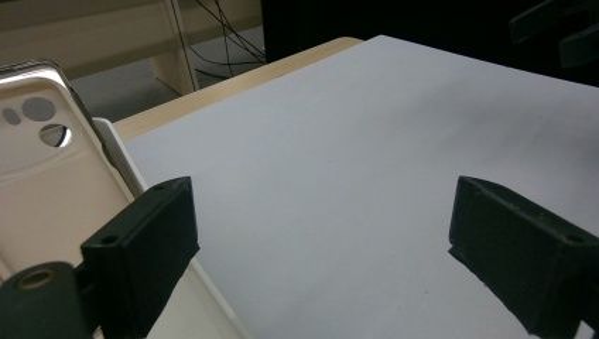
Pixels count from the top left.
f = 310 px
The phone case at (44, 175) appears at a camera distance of 21.4 centimetres.
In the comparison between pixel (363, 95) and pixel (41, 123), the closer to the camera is pixel (41, 123).
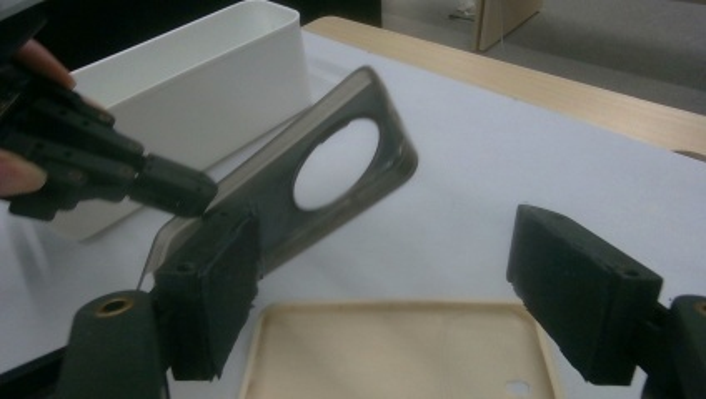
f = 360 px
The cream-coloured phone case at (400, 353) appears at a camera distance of 20.9 centimetres.
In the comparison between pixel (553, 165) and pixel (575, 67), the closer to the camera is pixel (553, 165).
